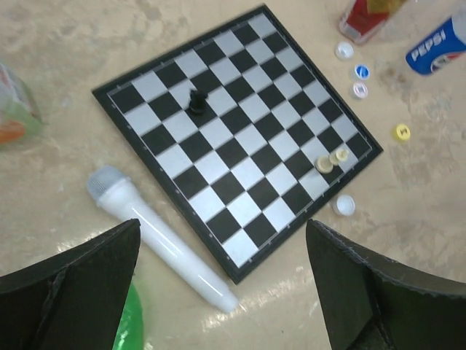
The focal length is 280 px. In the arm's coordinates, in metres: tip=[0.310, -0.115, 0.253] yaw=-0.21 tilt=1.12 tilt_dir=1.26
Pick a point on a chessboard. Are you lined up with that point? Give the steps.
Chessboard: pixel (234, 164)
Spot straight below the gripper: (190, 243)
Error right in the picture ≈ 0.053 m
Error up in the picture ≈ 0.106 m
Picture right, in the arm's axes = (cos(yaw), sin(yaw)) = (cos(-0.21), sin(-0.21)) = (0.978, -0.208)
Picture up, in the arm's axes = (-sin(yaw), cos(yaw)) = (0.208, 0.978)
Move = error right × picture right + error up × picture up = 0.053 × (0.978, -0.208) + 0.106 × (0.208, 0.978) = (0.074, 0.093) m
Target = tip + move = (0.310, -0.115) + (0.074, 0.093) = (0.384, -0.022) m
Length of the move = √(0.074² + 0.093²) = 0.119 m
Lined up (within 0.02 m)? 0.119 ≥ 0.02, so no
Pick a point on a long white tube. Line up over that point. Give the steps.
Long white tube: pixel (112, 189)
Spot straight below the gripper: (190, 243)
Error right in the picture ≈ -0.095 m
Error up in the picture ≈ 0.056 m
Picture right, in the arm's axes = (cos(yaw), sin(yaw)) = (cos(-0.21), sin(-0.21)) = (0.978, -0.208)
Picture up, in the arm's axes = (-sin(yaw), cos(yaw)) = (0.208, 0.978)
Move = error right × picture right + error up × picture up = -0.095 × (0.978, -0.208) + 0.056 × (0.208, 0.978) = (-0.081, 0.075) m
Target = tip + move = (0.310, -0.115) + (-0.081, 0.075) = (0.229, -0.040) m
Length of the move = √((-0.081)² + 0.075²) = 0.110 m
Lined up before the move (within 0.02 m)? 0.110 ≥ 0.02, so no
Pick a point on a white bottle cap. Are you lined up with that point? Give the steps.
White bottle cap: pixel (360, 89)
Spot straight below the gripper: (190, 243)
Error right in the picture ≈ 0.279 m
Error up in the picture ≈ 0.263 m
Picture right, in the arm's axes = (cos(yaw), sin(yaw)) = (cos(-0.21), sin(-0.21)) = (0.978, -0.208)
Picture up, in the arm's axes = (-sin(yaw), cos(yaw)) = (0.208, 0.978)
Move = error right × picture right + error up × picture up = 0.279 × (0.978, -0.208) + 0.263 × (0.208, 0.978) = (0.328, 0.199) m
Target = tip + move = (0.310, -0.115) + (0.328, 0.199) = (0.638, 0.084) m
Length of the move = √(0.328² + 0.199²) = 0.384 m
Lined up (within 0.02 m)? 0.384 ≥ 0.02, so no
